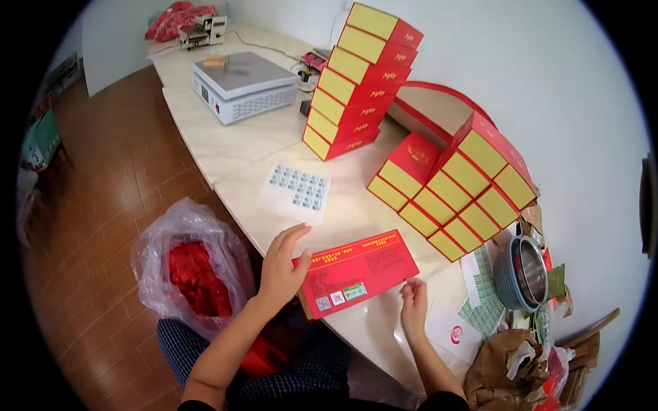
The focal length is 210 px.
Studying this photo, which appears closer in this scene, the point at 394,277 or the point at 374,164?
the point at 394,277

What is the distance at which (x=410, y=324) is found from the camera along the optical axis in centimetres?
34.1

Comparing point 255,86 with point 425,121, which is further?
point 425,121

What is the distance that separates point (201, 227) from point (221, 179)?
20.6 centimetres

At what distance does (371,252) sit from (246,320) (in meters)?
0.283

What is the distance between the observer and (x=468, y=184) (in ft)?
2.133

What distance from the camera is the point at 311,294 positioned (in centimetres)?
35.1

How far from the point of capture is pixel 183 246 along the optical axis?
0.781 m

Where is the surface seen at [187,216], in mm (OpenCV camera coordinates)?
(-507, 32, 590)

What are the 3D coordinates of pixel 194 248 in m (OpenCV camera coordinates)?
(-0.676, 0.202, 0.832)

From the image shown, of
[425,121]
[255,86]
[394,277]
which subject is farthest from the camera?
[425,121]

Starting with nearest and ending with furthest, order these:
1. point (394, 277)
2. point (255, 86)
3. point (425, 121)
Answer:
point (394, 277)
point (255, 86)
point (425, 121)

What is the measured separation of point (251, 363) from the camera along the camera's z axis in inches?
18.04

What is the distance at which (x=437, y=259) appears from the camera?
0.572 meters

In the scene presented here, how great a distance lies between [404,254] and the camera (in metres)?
0.457

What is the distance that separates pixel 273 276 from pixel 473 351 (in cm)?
62.6

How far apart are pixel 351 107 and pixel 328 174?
8.23 inches

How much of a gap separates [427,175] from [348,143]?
272mm

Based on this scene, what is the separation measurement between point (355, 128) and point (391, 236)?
0.358 metres

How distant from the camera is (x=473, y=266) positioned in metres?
0.601

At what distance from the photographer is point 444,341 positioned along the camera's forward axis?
16.83 inches

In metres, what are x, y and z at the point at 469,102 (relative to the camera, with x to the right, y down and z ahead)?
(0.842, -0.661, 1.021)
